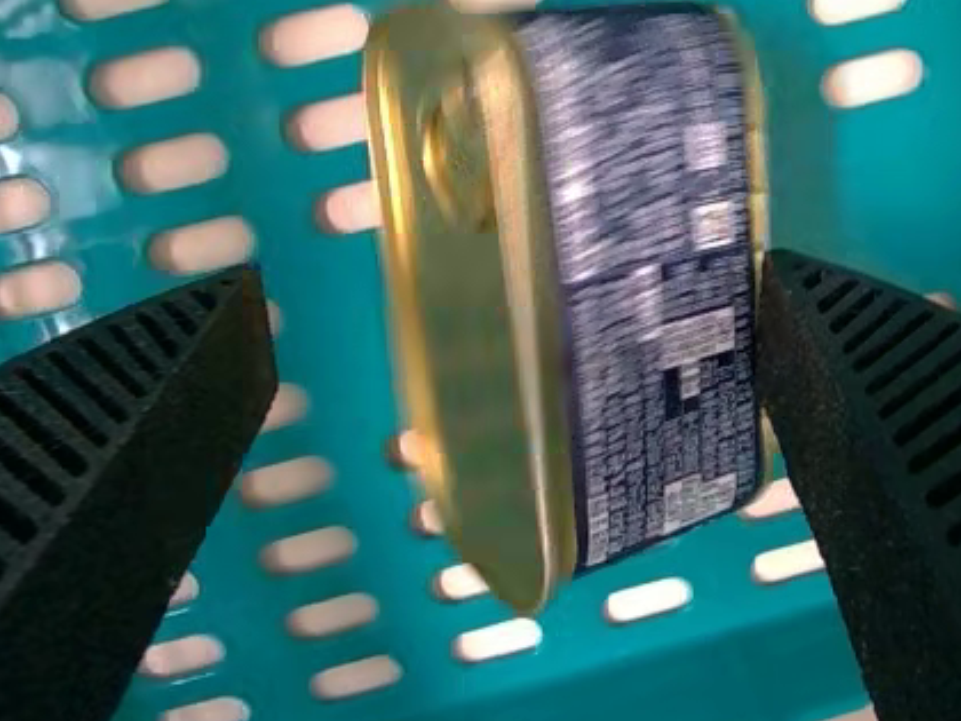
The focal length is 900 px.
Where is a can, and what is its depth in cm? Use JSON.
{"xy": [568, 156], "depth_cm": 12.3}
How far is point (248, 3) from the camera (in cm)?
16.6
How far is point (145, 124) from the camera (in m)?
0.170
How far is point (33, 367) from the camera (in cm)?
10.1
